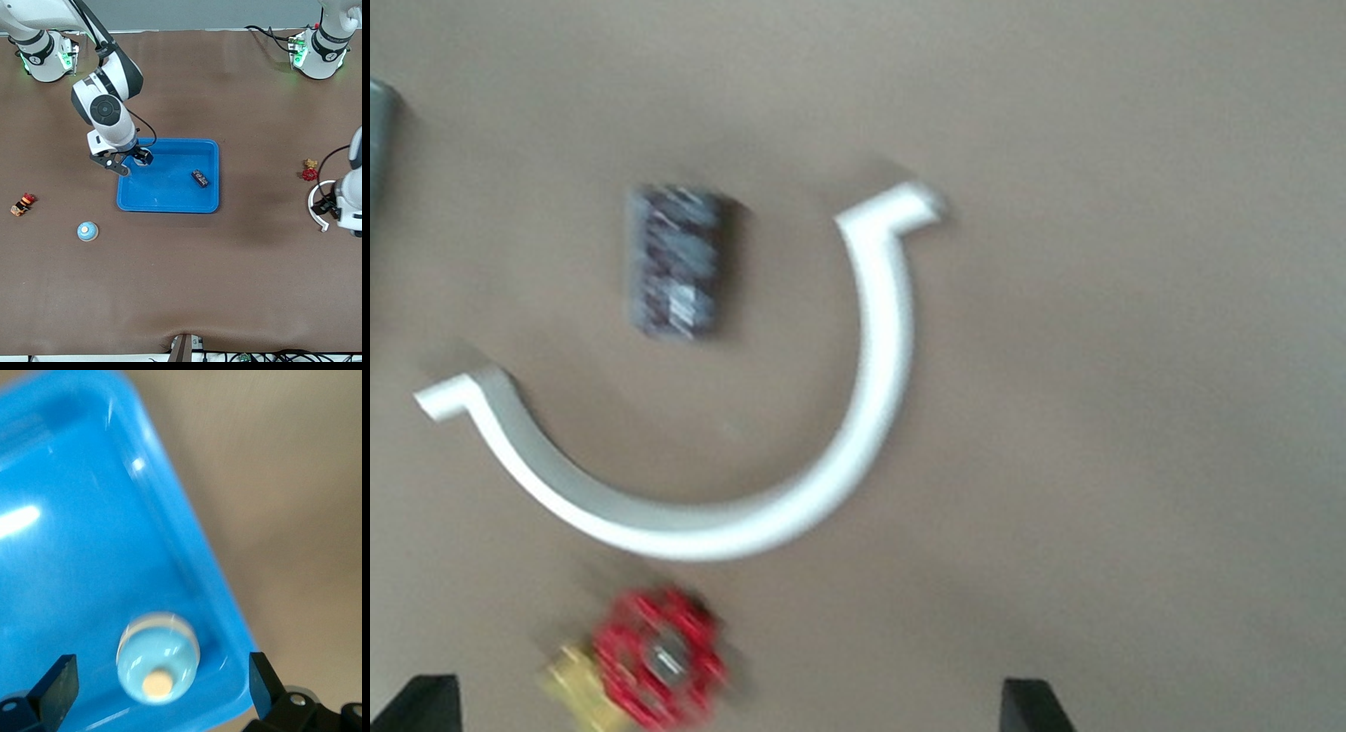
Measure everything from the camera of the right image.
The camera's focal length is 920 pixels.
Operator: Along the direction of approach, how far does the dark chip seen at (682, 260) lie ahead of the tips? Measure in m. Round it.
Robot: ~0.14 metres
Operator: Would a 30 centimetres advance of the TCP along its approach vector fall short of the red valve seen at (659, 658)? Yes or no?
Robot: no
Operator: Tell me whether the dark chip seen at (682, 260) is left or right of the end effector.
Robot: left
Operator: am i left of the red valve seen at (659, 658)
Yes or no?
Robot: no
